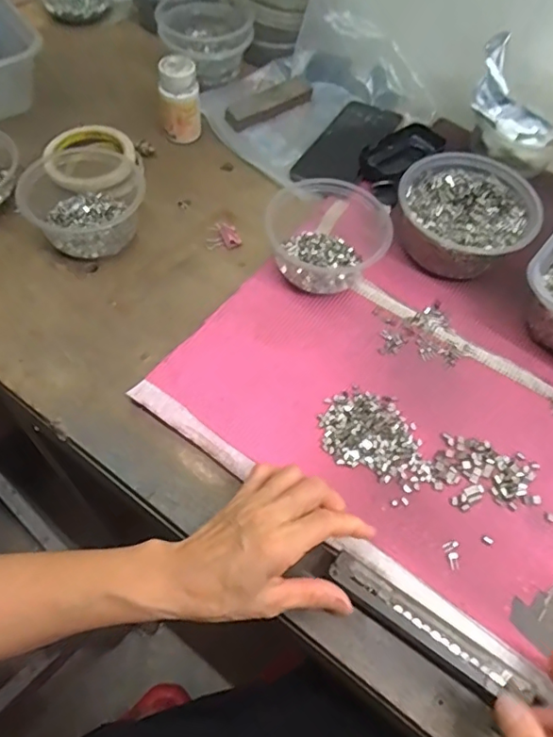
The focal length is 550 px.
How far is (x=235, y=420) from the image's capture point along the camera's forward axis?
465 millimetres

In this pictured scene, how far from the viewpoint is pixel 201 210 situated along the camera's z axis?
0.594 meters

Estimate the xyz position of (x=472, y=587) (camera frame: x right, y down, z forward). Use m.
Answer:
(0.144, 0.162, 0.404)

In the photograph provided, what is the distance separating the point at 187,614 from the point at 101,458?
15.0cm

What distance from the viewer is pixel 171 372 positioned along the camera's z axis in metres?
0.477

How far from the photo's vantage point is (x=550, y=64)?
628 millimetres

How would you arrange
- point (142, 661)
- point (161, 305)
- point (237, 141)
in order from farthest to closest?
point (142, 661) → point (237, 141) → point (161, 305)

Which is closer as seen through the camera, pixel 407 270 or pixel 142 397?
pixel 142 397

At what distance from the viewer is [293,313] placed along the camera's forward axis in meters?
0.515

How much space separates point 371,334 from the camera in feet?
1.686

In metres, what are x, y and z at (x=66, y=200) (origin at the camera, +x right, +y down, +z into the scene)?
(-0.213, -0.171, 0.556)

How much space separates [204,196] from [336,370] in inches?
10.21

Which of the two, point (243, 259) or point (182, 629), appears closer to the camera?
point (243, 259)

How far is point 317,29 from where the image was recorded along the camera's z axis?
26.42 inches

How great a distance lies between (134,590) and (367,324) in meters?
0.304

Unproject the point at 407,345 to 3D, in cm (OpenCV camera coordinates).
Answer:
(12.2, -2.2, 51.0)

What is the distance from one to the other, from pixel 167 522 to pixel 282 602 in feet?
0.378

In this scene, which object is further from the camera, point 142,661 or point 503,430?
point 142,661

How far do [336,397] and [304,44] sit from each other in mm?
479

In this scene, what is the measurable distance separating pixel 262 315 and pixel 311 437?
0.417ft

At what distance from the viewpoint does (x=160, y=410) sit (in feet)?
1.511

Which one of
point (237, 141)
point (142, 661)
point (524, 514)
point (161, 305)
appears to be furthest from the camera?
point (142, 661)

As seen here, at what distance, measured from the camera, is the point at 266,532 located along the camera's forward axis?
0.363 meters
